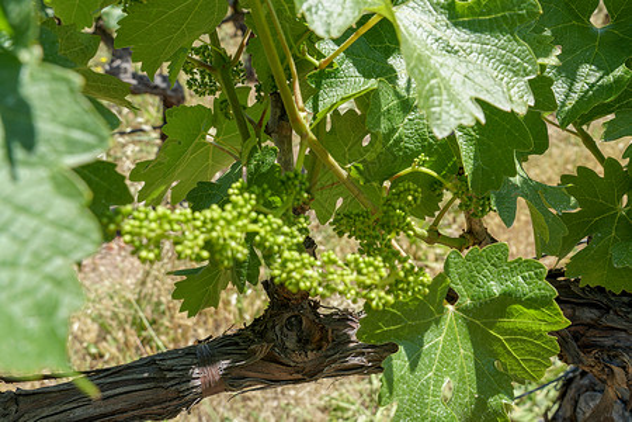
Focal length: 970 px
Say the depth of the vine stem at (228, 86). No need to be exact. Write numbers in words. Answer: twenty-six inches
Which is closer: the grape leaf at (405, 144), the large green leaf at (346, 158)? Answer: the grape leaf
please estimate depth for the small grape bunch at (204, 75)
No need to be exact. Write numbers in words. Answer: twenty-seven inches
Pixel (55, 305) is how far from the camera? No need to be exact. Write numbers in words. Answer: fifteen inches
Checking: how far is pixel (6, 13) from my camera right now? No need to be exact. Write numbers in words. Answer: sixteen inches
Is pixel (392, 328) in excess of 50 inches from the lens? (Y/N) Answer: N
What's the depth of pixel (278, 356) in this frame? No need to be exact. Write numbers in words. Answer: twenty-seven inches
